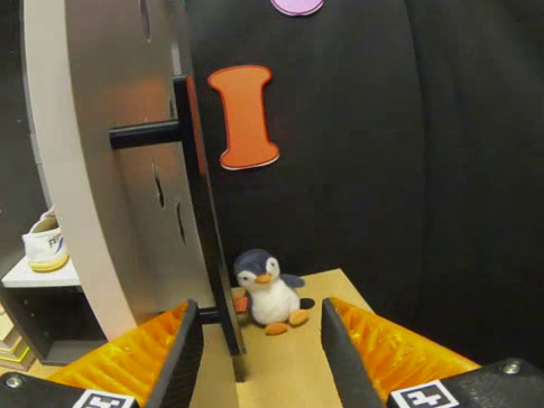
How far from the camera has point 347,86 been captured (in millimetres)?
971

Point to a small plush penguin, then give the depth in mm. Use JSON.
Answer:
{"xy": [269, 288], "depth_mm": 774}

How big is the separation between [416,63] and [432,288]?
86.4 cm

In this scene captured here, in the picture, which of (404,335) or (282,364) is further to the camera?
(282,364)

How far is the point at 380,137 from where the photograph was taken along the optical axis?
3.369ft

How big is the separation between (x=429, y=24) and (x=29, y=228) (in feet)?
3.806

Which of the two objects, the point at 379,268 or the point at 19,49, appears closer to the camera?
the point at 19,49

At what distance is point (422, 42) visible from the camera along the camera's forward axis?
3.045 ft

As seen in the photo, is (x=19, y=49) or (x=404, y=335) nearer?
(x=404, y=335)

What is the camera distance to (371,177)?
1065 mm

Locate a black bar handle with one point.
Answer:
(186,150)

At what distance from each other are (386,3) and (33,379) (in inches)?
46.40

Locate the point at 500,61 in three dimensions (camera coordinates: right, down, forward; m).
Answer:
(0.582, -0.380, 0.722)

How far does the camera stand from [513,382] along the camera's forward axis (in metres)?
0.065

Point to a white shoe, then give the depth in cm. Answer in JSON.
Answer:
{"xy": [47, 246], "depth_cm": 47.3}

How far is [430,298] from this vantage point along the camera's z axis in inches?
47.34

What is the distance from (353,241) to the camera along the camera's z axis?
1.128 meters

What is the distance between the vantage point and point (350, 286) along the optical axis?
94.8cm

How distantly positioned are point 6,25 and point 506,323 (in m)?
1.515

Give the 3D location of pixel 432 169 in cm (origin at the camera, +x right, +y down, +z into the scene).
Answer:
(50.0, -10.8, 106.5)
